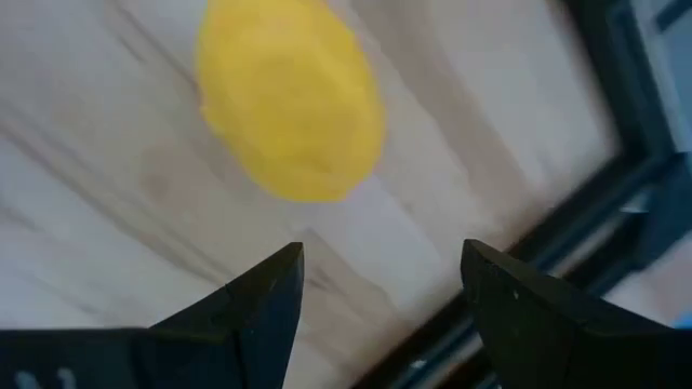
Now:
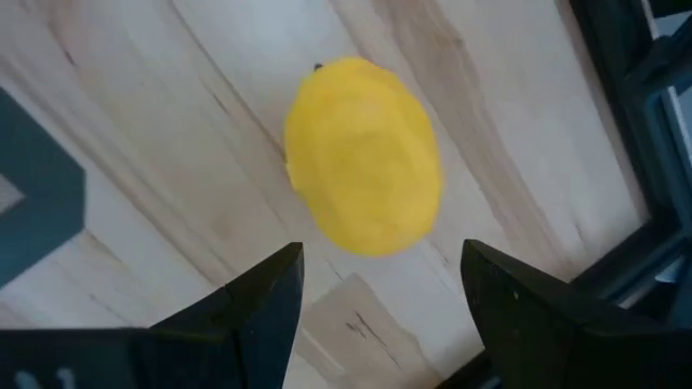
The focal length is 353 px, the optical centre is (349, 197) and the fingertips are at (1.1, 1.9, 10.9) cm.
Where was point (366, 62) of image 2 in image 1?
out of view
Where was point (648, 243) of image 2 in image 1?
[617, 176]
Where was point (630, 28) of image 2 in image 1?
out of view
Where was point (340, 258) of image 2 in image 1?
[285, 211]
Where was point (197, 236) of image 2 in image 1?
[126, 198]
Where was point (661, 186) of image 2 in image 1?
[628, 114]
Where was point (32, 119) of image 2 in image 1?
out of view
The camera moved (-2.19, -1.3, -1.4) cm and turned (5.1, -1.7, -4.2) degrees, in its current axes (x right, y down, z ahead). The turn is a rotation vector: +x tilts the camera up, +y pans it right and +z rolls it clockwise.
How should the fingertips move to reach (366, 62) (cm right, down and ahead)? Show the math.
Same point in image 1: out of view, so can't triangulate
Depth by eye ≈ 16.4 cm
Right of the camera = (x − centre x) × depth / focal length = (366 − 349) × 16.4 / 353 = 0.8 cm
Down from the camera = (y − centre y) × depth / focal length = (62 − 197) × 16.4 / 353 = -6.3 cm
Offset = (right, down, depth) − fingertips = (0.8, -6.3, 16.4) − (1.1, 1.9, 10.9) = (-0.3, -8.2, 5.5) cm
Is that point where the fingertips would close? no
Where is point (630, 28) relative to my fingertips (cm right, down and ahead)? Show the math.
Same point in image 1: out of view, so can't triangulate
Depth by eye ≈ 19.0 cm
Right of the camera ≈ 15.4 cm
Down from the camera ≈ -9.2 cm
Offset = (right, down, depth) − fingertips = (15.4, -9.2, 19.0) − (1.1, 1.9, 10.9) = (14.3, -11.1, 8.1) cm
Is that point where the fingertips would close? no
